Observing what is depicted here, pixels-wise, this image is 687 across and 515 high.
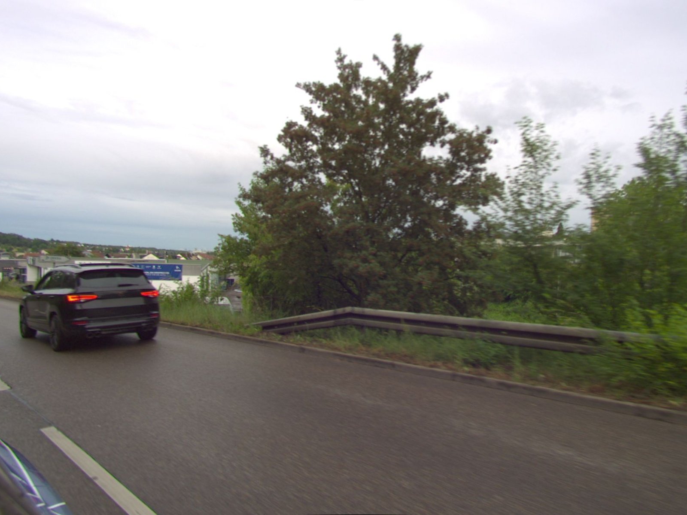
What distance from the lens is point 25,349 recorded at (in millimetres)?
8487

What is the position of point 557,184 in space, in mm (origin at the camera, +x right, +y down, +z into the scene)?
(3284, -1093, 6439)

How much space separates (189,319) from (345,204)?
4.35m

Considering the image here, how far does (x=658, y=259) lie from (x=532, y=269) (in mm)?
1884

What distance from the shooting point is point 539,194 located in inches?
284

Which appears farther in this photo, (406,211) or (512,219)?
(406,211)

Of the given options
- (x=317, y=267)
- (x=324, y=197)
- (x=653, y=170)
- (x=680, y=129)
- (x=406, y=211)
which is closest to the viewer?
(x=680, y=129)

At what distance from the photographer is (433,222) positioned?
8.78m

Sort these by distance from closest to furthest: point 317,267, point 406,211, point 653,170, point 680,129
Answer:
point 680,129
point 653,170
point 317,267
point 406,211

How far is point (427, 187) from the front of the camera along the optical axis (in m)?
10.7

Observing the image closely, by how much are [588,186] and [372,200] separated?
18.6 ft

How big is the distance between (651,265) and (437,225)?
3790mm

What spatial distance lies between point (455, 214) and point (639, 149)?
155 inches

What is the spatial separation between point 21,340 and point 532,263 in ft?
34.9

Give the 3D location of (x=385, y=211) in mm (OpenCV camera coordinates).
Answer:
(1146, -1219, 11569)

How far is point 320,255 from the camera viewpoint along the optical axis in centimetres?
1045

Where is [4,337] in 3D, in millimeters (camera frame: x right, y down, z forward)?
(-7550, 1746, 9873)

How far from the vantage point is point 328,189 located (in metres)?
9.37

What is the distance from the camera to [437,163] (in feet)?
28.5

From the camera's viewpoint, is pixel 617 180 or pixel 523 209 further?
pixel 523 209

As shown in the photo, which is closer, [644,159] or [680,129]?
[680,129]

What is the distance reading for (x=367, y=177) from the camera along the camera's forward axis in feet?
33.6

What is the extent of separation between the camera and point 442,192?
8.79m
